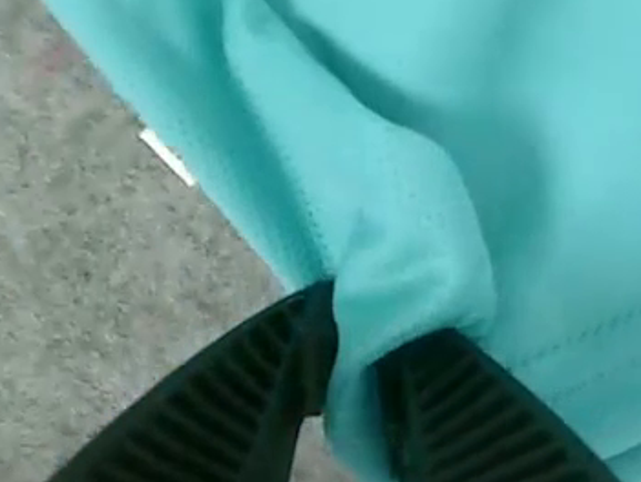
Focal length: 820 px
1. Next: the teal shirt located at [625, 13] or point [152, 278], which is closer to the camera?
the teal shirt located at [625, 13]
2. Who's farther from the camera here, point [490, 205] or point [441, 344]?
point [490, 205]
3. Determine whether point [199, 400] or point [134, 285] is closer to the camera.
point [199, 400]
